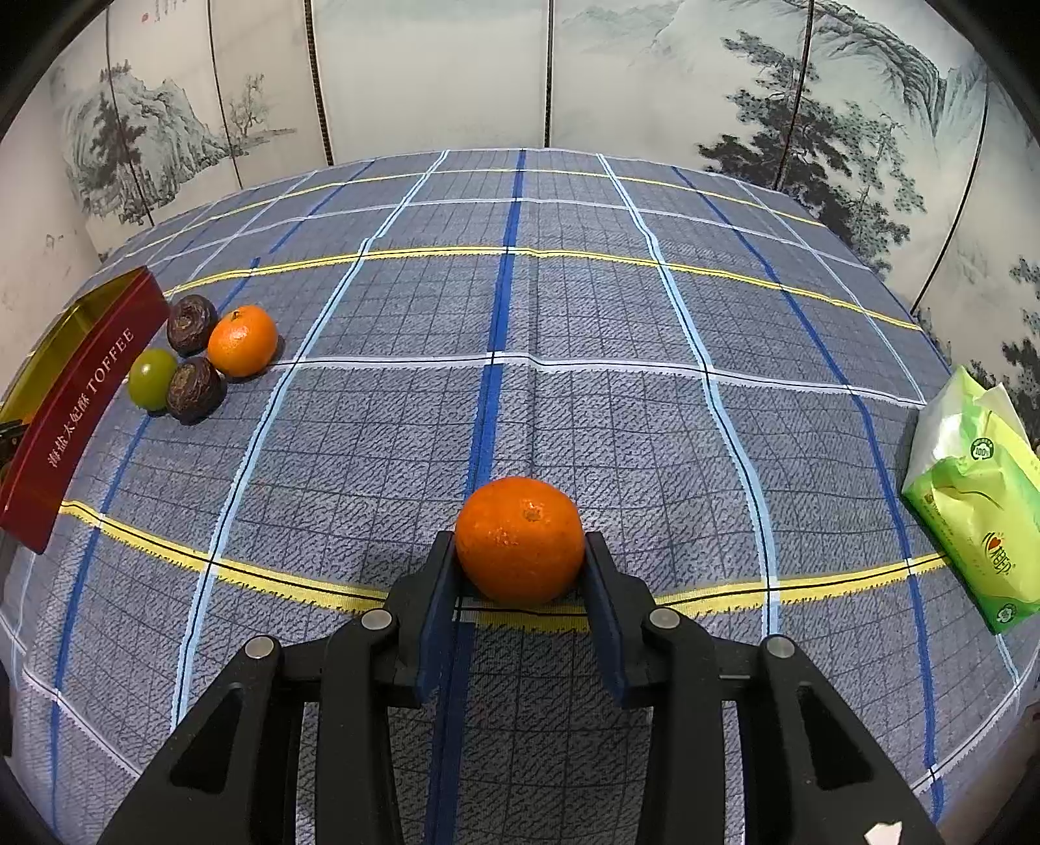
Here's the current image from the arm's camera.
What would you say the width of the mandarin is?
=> 3.6 centimetres
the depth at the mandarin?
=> 10.1 centimetres
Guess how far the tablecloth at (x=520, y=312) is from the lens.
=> 20.2 centimetres
